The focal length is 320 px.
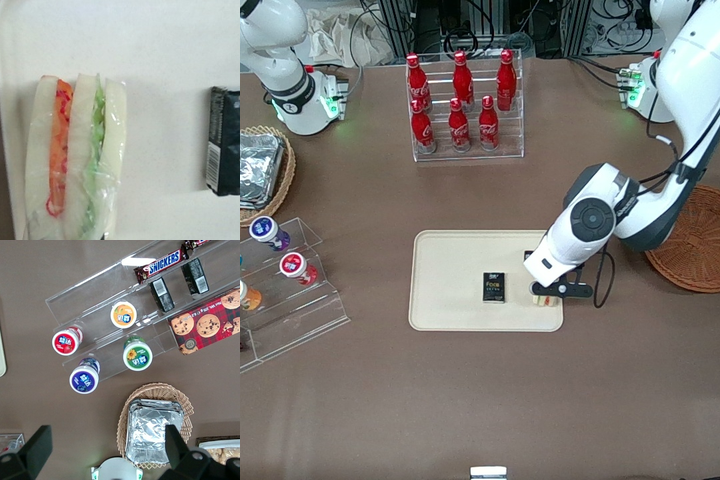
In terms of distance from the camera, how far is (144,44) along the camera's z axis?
0.221 meters

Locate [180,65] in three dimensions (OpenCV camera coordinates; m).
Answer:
(0.042, -0.037, 0.226)

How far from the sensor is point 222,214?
25.3 centimetres

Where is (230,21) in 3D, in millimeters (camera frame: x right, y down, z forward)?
(75, -67, 225)

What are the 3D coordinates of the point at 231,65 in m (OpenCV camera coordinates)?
(0.078, -0.038, 0.231)

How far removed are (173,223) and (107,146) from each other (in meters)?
0.137

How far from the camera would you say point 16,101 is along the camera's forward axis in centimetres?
21.8

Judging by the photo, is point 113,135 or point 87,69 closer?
point 113,135

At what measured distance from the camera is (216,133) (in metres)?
0.220

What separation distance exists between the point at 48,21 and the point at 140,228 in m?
0.165

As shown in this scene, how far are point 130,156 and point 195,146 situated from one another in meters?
0.049

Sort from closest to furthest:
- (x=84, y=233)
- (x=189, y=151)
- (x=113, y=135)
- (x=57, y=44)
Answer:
1. (x=84, y=233)
2. (x=113, y=135)
3. (x=57, y=44)
4. (x=189, y=151)

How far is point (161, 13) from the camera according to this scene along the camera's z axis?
0.219 m

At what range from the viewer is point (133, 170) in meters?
0.237

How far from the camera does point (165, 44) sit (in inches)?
8.77

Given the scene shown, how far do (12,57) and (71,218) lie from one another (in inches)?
5.18

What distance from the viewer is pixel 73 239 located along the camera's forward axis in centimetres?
11.7

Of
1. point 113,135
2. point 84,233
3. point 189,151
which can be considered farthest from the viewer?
point 189,151

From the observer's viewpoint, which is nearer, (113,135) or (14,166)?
(113,135)

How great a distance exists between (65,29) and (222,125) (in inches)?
4.71

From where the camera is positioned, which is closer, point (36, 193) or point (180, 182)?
point (36, 193)

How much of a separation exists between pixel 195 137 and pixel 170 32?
0.252 ft

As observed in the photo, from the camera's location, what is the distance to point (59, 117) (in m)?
0.144
